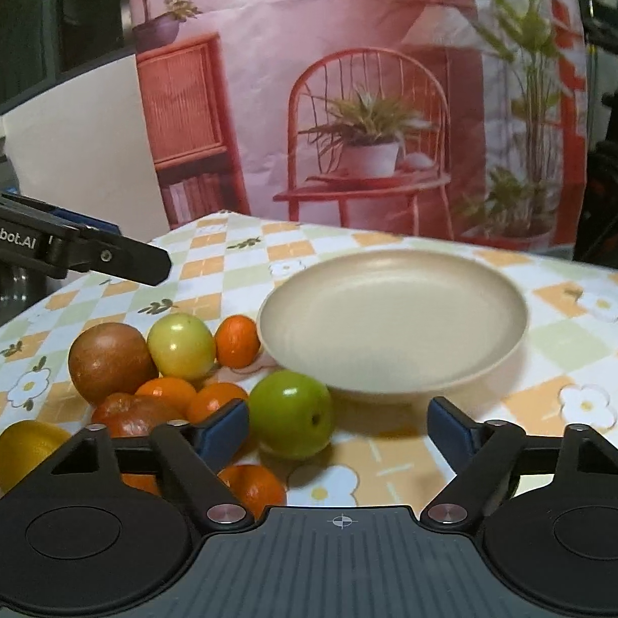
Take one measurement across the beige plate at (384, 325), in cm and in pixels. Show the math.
Physical size: about 18.5 cm
Opposite edges: (257, 326), (527, 326)
Apparent size = 527 - 257 = 270 px
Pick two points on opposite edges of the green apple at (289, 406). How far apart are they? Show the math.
Physical size: about 4.4 cm
Opposite edges: (288, 370), (292, 459)
Apparent size = sqrt((292 - 288)^2 + (459 - 370)^2) = 89 px
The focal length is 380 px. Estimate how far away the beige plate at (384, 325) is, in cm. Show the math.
Depth = focal length * physical size / apparent size = 380 * 18.5 / 270 = 26.0 cm
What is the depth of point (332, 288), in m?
0.330
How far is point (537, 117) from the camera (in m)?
0.855
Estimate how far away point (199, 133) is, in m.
0.759
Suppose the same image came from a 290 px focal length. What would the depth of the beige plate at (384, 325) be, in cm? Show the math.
Depth = focal length * physical size / apparent size = 290 * 18.5 / 270 = 19.9 cm
